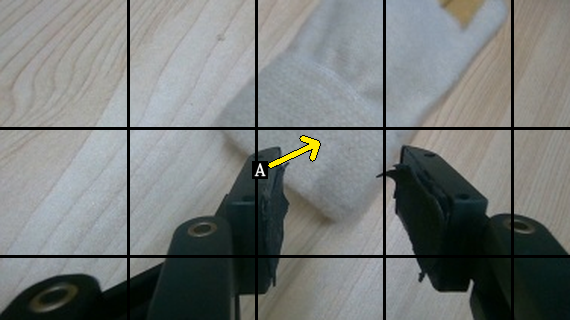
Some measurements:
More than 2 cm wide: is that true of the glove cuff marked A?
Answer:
yes
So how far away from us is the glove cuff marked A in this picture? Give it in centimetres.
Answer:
about 14.6 cm
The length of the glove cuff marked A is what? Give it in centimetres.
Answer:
about 7.2 cm
